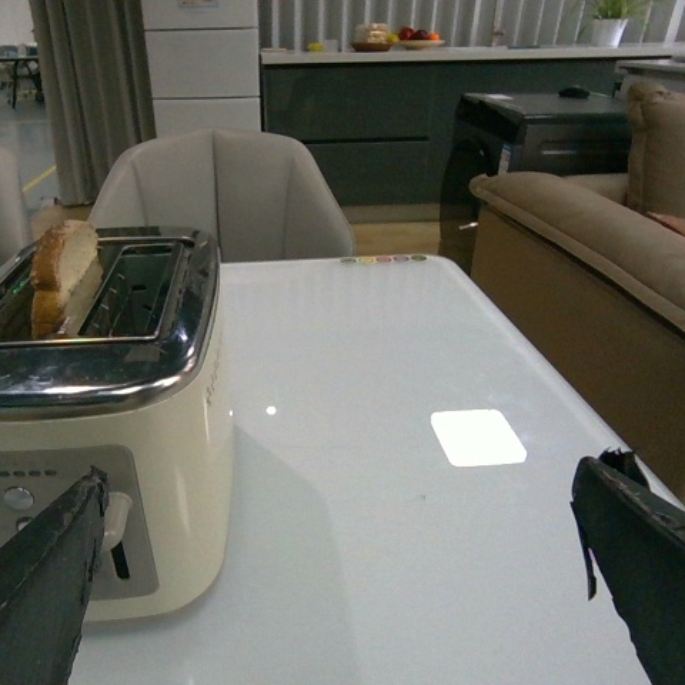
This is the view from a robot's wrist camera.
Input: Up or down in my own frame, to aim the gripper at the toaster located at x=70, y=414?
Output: Go down.
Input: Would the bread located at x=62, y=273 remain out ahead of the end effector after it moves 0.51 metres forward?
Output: No
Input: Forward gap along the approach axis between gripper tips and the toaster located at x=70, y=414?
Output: Estimated 12.7 centimetres.
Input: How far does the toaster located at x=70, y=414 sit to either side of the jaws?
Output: 9.7 centimetres to the left, approximately.
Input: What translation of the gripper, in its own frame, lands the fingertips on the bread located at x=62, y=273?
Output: Move 12.9 centimetres to the left, 5.7 centimetres down and 23.0 centimetres forward.
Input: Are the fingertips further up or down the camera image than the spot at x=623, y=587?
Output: The fingertips are further up in the camera image.
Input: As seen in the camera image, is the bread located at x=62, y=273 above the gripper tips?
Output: Yes.
